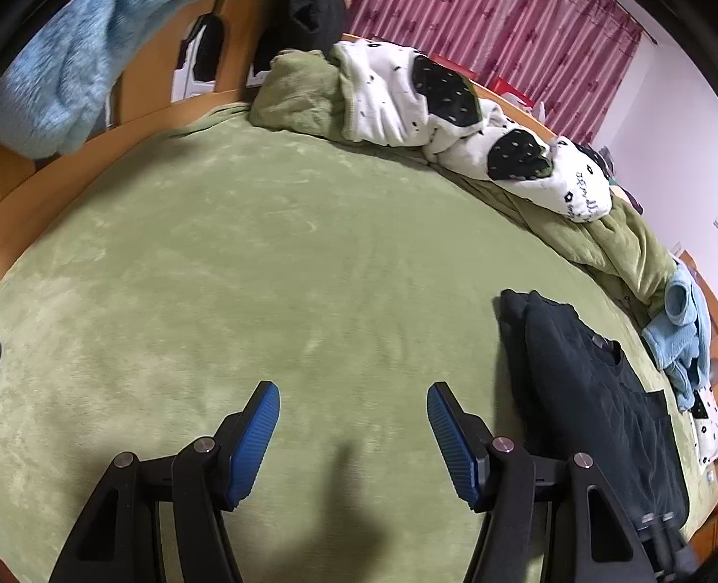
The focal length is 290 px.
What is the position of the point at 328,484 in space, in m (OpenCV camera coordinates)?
(-0.017, 0.107, 0.138)

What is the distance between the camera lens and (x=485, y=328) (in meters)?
0.285

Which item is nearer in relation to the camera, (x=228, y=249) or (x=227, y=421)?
(x=227, y=421)

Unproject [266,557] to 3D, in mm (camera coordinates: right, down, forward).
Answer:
(-46, 132, 95)

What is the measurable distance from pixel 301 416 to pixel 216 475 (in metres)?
0.106

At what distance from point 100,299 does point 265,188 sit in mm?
227

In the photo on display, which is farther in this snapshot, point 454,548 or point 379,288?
point 379,288

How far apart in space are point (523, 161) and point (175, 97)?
66.3 cm

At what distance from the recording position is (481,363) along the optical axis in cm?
24.7

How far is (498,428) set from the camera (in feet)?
0.669

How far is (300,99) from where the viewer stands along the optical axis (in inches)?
17.68

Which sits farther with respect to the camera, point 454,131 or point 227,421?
point 454,131

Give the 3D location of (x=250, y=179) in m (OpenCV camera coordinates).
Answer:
(-0.133, -0.141, 0.329)

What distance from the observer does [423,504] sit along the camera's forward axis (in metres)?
0.142

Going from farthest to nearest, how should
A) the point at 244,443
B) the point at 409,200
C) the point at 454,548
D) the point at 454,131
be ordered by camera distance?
the point at 454,131 → the point at 409,200 → the point at 454,548 → the point at 244,443

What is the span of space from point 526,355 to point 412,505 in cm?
18.4

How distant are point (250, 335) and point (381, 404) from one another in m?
0.101

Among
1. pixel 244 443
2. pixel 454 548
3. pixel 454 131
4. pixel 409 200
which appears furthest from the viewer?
pixel 454 131

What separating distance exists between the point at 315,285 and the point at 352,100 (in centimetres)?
39.8

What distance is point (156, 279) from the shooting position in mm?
186

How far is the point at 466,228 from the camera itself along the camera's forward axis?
44.5cm

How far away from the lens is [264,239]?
26.1cm

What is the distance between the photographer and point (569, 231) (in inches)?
21.96
